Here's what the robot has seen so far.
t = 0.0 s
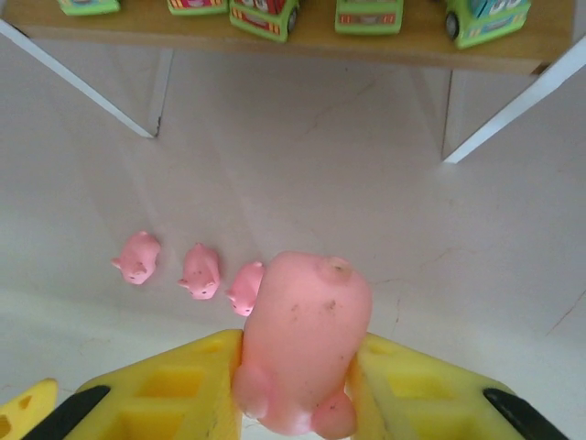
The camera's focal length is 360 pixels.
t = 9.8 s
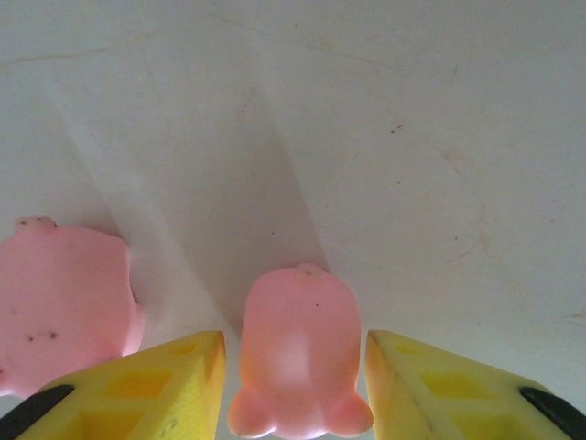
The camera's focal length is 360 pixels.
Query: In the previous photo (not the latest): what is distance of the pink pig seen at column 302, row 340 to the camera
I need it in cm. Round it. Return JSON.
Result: {"value_cm": 8}
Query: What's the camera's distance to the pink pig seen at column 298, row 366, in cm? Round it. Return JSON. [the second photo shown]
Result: {"value_cm": 8}
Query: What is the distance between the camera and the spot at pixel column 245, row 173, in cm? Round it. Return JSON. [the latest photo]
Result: {"value_cm": 10}
